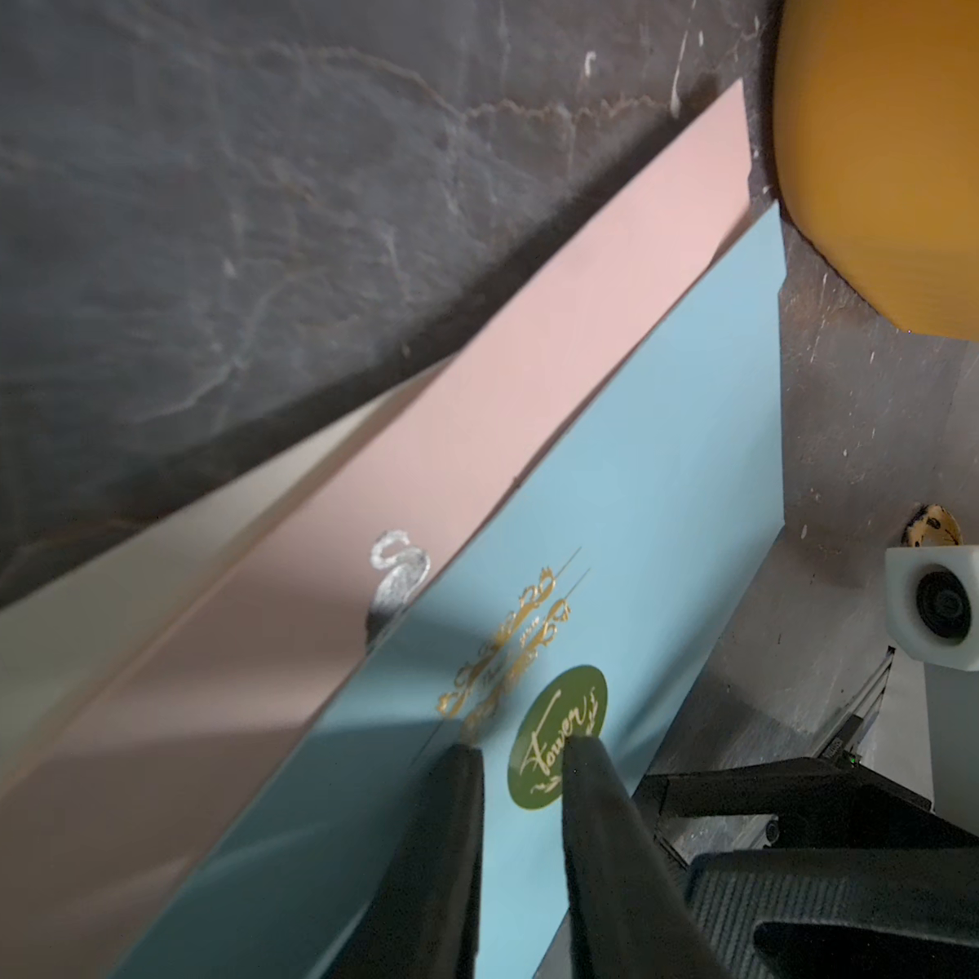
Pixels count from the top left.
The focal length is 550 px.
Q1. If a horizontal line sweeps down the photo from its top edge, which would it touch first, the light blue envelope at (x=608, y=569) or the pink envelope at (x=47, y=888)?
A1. The light blue envelope

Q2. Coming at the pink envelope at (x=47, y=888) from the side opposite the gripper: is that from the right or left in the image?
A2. Left

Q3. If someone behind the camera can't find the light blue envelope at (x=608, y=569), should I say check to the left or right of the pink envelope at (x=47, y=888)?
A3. Right

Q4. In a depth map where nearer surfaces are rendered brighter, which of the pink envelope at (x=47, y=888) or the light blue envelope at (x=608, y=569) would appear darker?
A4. The light blue envelope

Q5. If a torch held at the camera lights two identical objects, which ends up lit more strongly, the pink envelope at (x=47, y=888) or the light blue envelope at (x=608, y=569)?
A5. The pink envelope

